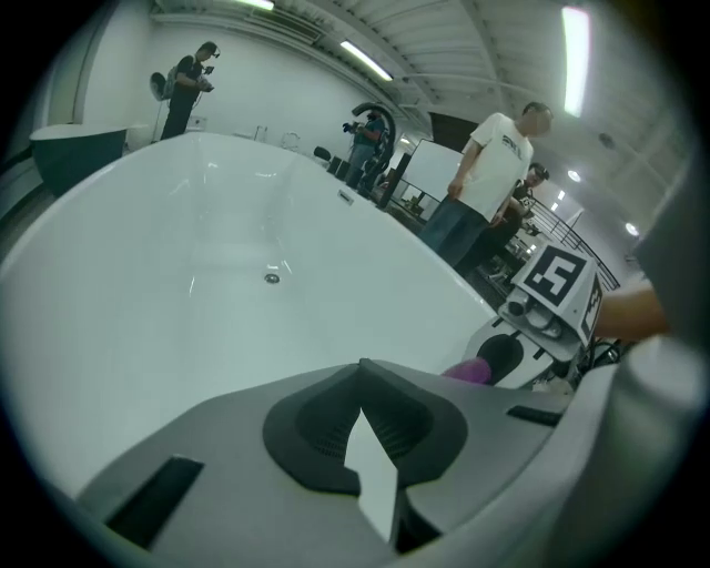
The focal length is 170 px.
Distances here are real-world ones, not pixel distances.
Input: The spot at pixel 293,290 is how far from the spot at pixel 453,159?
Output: ~309.8 cm
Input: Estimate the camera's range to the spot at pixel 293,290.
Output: ~69.8 cm
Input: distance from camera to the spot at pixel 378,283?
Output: ~49.5 cm
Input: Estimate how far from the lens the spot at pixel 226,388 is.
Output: ~33.1 cm
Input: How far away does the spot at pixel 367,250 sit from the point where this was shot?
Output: ~52.8 cm
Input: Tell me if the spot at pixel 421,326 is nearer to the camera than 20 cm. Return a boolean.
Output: false
